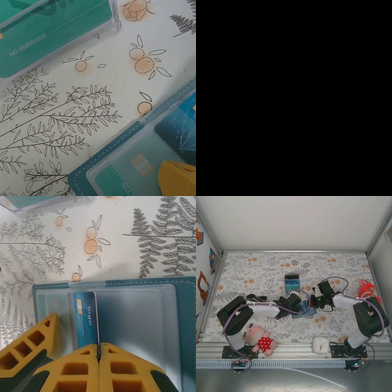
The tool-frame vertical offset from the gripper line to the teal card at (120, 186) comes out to 1.2 centimeters down.
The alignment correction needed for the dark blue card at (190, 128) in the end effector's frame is 6.4 centimeters to the right and 1.9 centimeters up.
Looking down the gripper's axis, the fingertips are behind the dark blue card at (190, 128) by 1.4 centimeters.
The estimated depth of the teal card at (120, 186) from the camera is 9.8 centimeters.
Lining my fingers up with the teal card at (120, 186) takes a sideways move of 2.5 centimeters to the right.
